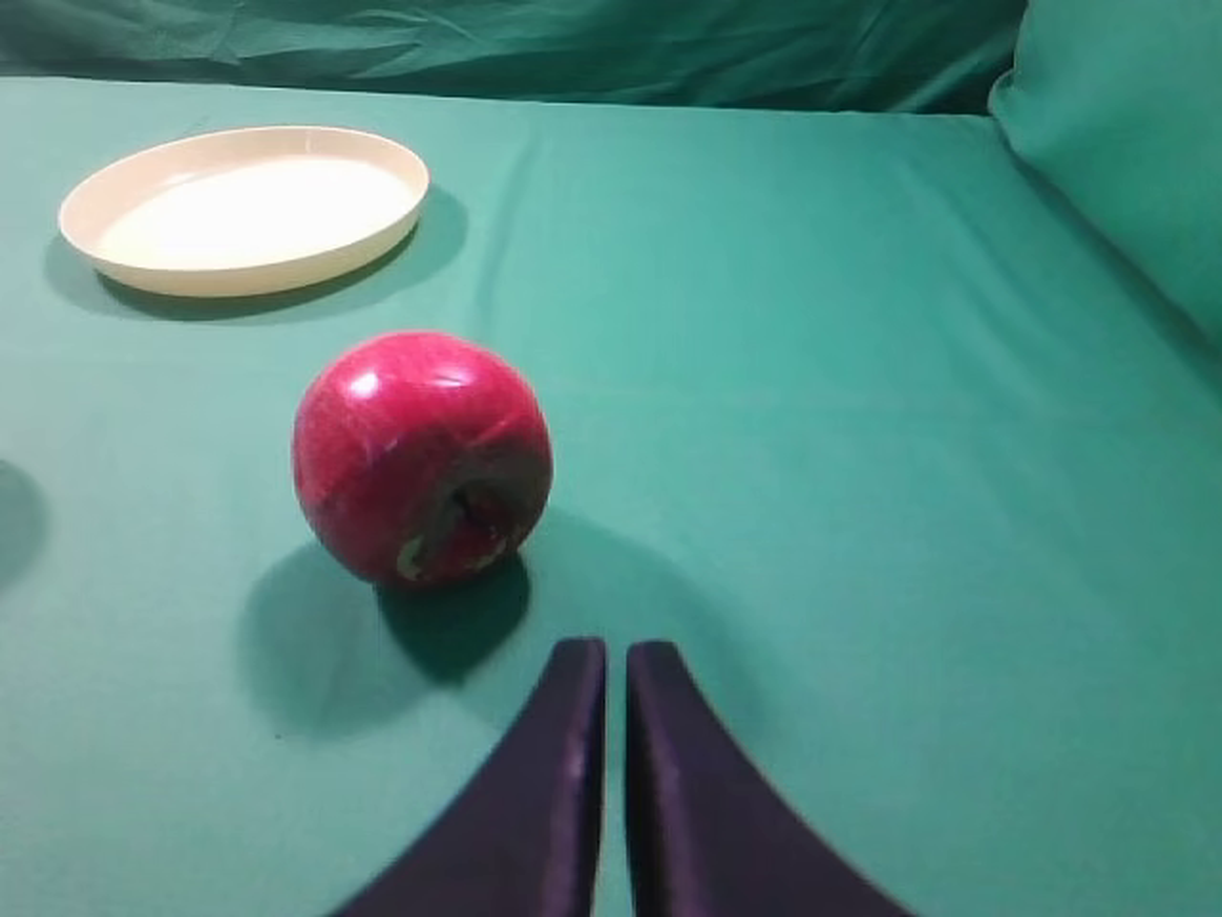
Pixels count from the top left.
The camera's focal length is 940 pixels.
What's the apple's width?
Side to side, the width of the apple is about 7.7 cm.
dist the green tabletop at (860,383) to the yellow plate at (245,209)?
distance from the green tabletop to the yellow plate is roughly 35.5 cm
